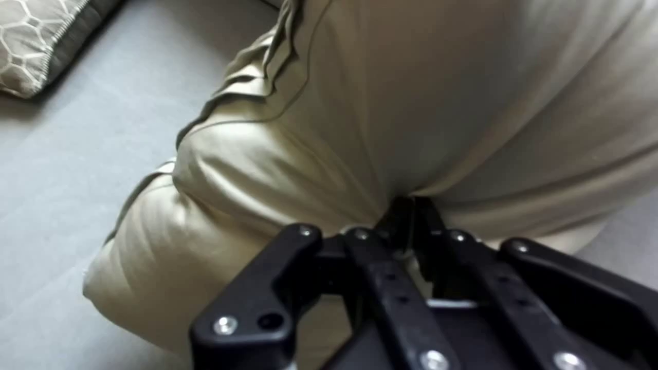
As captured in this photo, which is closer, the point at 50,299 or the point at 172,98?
the point at 50,299

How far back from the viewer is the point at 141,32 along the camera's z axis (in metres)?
0.63

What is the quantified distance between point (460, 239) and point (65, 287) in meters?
0.46

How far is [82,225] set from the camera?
45.6cm

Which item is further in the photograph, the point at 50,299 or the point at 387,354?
the point at 50,299

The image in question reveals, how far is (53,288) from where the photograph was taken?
42.2 centimetres

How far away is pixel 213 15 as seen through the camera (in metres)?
0.62

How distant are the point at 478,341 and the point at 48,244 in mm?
521

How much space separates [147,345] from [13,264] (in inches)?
8.23

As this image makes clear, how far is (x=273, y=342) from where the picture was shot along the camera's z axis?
0.09m

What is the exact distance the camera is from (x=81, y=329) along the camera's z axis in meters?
0.40

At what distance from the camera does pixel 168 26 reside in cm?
62.7

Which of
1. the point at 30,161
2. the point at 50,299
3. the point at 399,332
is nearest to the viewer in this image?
the point at 399,332

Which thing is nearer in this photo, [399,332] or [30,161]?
[399,332]

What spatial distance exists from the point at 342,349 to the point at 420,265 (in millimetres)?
32

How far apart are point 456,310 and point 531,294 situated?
18 mm

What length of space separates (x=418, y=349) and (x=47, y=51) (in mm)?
694

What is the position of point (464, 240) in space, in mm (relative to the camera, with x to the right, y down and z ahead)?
(44, 18, 125)

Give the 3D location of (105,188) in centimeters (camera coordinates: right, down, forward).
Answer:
(-28.8, 0.4, 47.8)

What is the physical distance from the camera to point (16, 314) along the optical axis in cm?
41.3

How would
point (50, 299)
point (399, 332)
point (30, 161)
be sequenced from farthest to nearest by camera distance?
point (30, 161), point (50, 299), point (399, 332)

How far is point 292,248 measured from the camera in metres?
0.12

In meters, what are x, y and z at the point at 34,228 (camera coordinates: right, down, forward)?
(-0.364, 0.052, 0.462)
